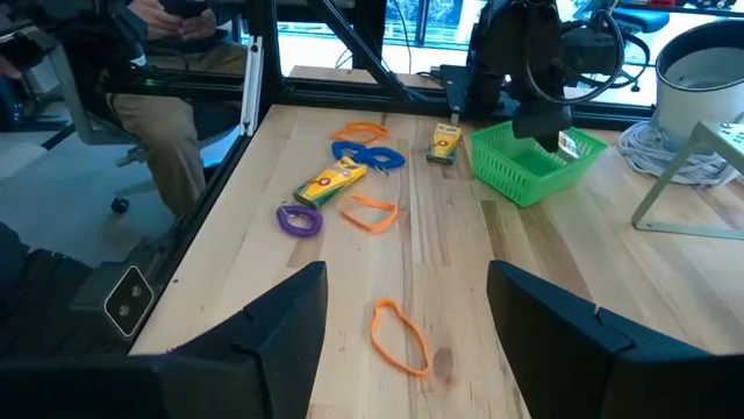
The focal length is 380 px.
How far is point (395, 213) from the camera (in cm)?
43.8
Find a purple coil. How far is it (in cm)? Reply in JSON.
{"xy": [295, 210], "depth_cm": 42.5}
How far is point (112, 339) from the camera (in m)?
0.281
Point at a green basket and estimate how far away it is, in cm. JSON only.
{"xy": [523, 170], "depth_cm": 43.4}
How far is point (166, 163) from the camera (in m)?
1.081
